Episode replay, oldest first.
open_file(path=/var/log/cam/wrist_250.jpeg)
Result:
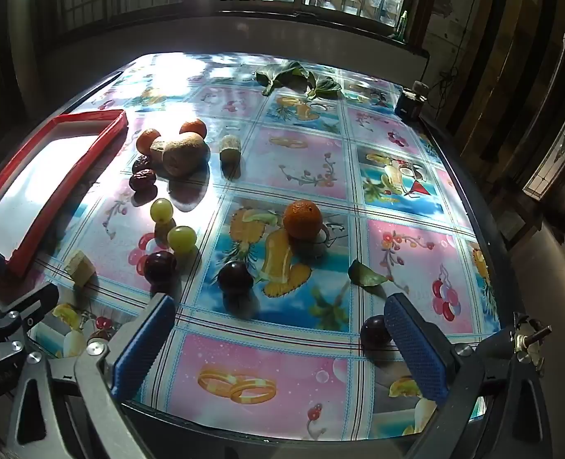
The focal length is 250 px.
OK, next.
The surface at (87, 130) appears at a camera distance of 32.3cm.
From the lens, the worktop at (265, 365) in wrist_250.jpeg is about 16.3cm away.
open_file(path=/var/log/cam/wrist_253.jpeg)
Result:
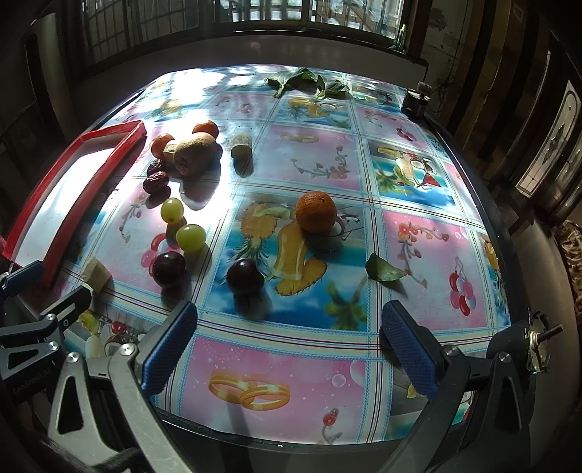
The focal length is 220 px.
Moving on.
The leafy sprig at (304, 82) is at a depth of 43.2cm.
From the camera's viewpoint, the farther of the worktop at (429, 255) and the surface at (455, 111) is the surface at (455, 111).
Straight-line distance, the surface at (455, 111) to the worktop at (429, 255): 148.3cm.
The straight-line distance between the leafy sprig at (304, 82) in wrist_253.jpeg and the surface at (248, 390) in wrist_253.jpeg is 56.7cm.
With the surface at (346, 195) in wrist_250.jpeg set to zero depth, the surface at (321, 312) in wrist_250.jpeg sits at -9.2cm.
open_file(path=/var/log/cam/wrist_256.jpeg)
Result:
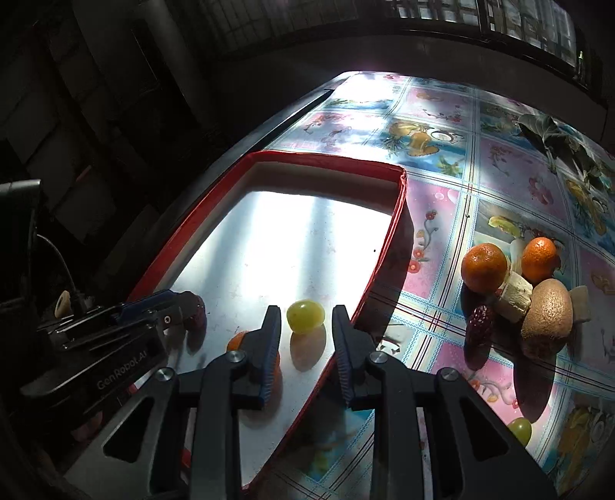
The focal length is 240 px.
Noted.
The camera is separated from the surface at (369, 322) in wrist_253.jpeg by 15.6cm.
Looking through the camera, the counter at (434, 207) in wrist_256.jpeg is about 19.9cm away.
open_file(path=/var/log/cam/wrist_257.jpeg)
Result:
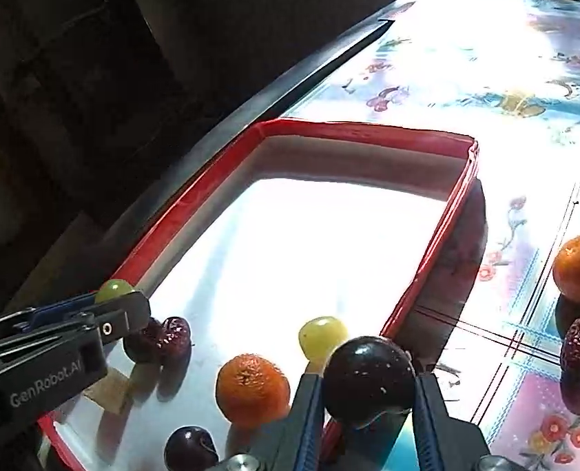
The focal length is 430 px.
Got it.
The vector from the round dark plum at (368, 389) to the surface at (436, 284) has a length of 12.5cm.
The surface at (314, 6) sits 150.9cm from the camera.
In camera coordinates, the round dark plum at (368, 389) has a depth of 11.0cm.
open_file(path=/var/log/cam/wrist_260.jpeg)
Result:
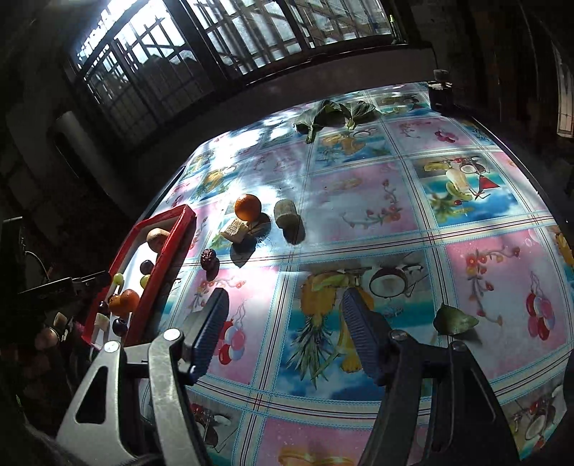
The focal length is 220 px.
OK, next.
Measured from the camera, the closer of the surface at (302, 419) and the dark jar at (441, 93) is the surface at (302, 419).
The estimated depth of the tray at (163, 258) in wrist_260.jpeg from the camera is 29.6cm.
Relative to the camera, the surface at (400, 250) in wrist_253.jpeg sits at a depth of 19.5cm.
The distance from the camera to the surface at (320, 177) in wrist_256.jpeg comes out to 25.5cm.
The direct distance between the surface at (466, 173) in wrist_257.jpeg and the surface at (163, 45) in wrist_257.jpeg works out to 183.0cm.
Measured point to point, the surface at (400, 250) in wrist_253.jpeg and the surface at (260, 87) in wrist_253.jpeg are 46.4cm apart.
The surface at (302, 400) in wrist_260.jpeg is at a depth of 13.1cm.
